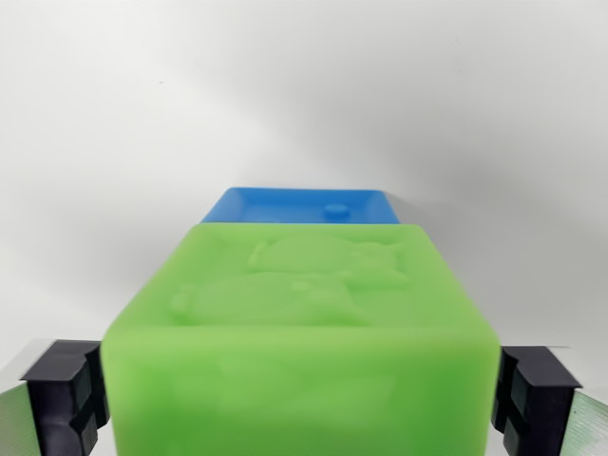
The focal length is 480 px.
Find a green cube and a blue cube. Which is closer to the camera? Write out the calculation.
Green cube: at (275, 339), depth ≈ 6.7 cm
Blue cube: at (241, 203), depth ≈ 15.1 cm
Comparison: 6.7 < 15.1
Closer to the camera: green cube
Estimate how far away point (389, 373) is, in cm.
6.8
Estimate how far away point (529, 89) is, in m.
0.155
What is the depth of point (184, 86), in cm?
15.5
